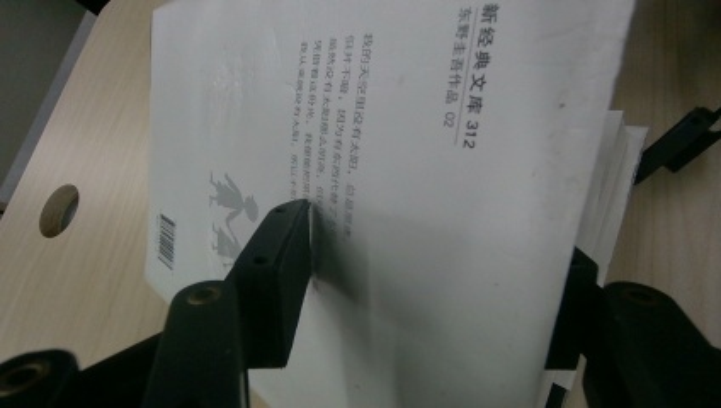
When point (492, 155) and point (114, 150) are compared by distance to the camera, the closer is point (492, 155).
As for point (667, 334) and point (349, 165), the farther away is point (349, 165).
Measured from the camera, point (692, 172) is 16.5 cm away.
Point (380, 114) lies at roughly 8.4 cm from the camera.
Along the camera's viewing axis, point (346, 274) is 9.7 cm out.
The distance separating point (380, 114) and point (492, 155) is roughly 2.8 cm.
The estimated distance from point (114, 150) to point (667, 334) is 38.1 cm.
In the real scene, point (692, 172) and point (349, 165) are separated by 17.0 cm, point to point.
